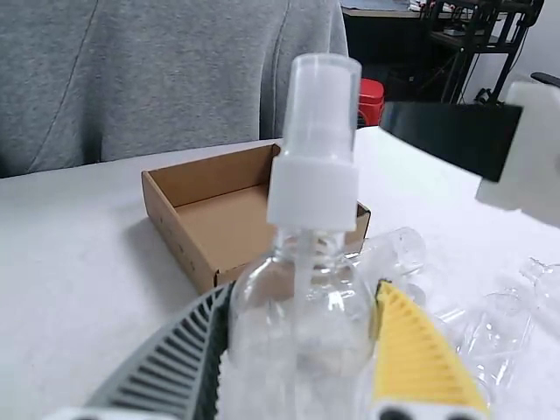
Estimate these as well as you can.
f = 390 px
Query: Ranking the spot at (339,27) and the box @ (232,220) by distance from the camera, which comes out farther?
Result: The spot at (339,27).
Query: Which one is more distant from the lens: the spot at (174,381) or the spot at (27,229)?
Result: The spot at (27,229).
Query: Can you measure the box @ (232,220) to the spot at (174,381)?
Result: 12.9 inches.
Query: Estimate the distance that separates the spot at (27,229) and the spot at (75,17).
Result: 8.2 inches.
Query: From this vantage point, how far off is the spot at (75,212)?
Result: 16.0 inches.
